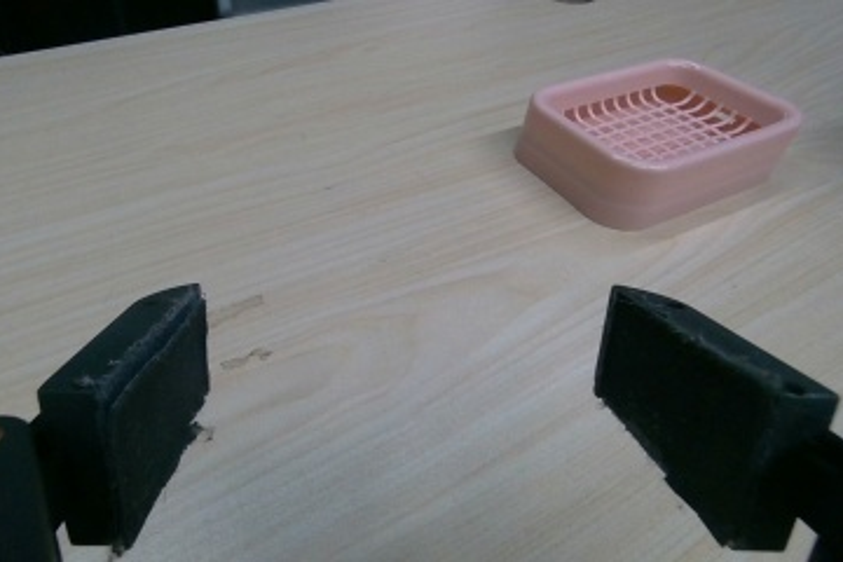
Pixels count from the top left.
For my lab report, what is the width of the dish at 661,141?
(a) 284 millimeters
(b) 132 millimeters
(b) 132 millimeters
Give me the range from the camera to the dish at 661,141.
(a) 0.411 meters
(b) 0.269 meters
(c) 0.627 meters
(b) 0.269 meters
